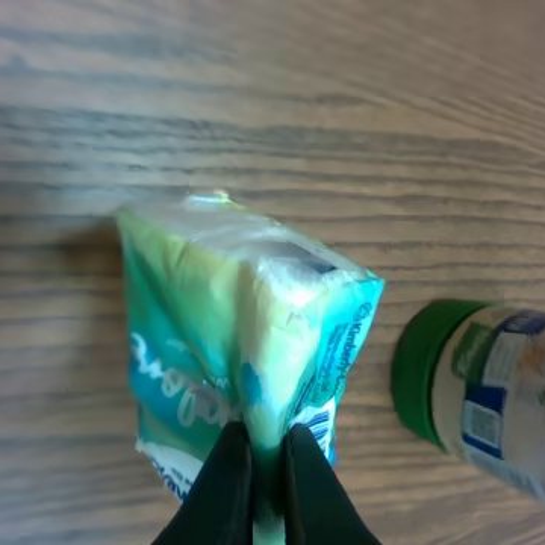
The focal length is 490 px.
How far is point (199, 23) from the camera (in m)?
0.160
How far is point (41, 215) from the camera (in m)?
0.142
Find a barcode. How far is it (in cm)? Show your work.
Position in the image: (483, 421)
Edges: (463, 416), (500, 432)
Span in the image = √((500 - 463)² + (432 - 416)²) = 40 px
Real span ≈ 1.4 cm
Depth = focal length · real span / span in the image = 490 · 1.4 / 40 = 17.1 cm
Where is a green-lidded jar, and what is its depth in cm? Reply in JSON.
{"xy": [544, 392], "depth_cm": 15.3}
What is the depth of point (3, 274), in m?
0.138
